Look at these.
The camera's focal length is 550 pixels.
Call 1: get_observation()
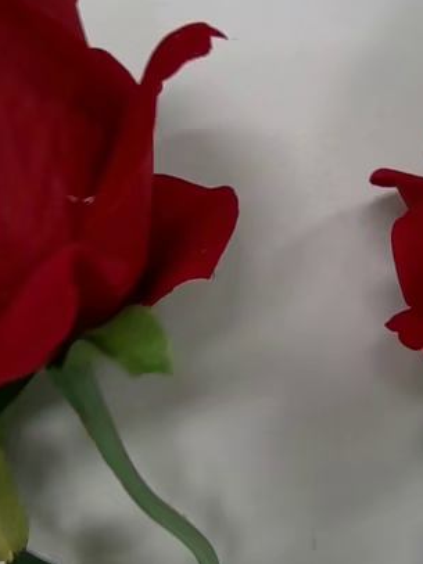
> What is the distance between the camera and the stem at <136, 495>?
13.5 centimeters
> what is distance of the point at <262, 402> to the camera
14.2 centimeters
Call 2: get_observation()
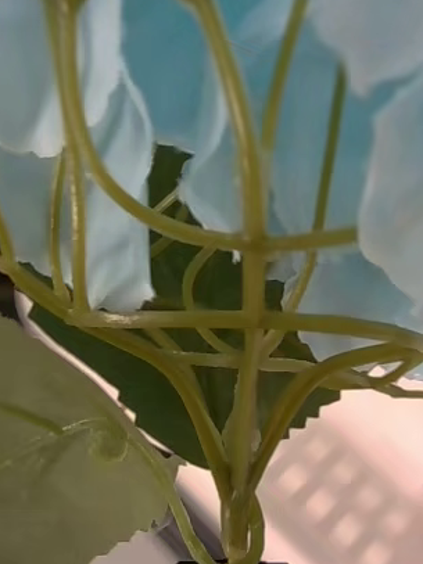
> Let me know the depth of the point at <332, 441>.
41.4 centimeters
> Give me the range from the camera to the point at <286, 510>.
36.7 centimeters
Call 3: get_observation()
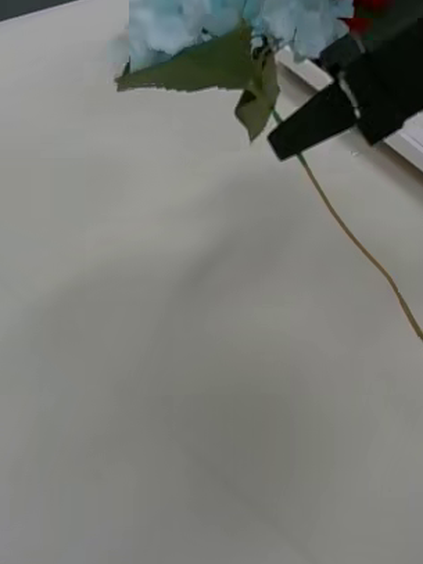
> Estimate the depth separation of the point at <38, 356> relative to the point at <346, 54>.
8.2 centimeters
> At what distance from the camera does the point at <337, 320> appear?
52.4 centimeters
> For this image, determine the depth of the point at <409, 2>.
31.9 centimeters
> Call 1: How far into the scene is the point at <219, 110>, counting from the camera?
14.1 centimeters
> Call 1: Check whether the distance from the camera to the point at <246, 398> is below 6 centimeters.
no
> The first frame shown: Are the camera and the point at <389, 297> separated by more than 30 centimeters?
no
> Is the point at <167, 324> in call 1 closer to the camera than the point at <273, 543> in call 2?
yes
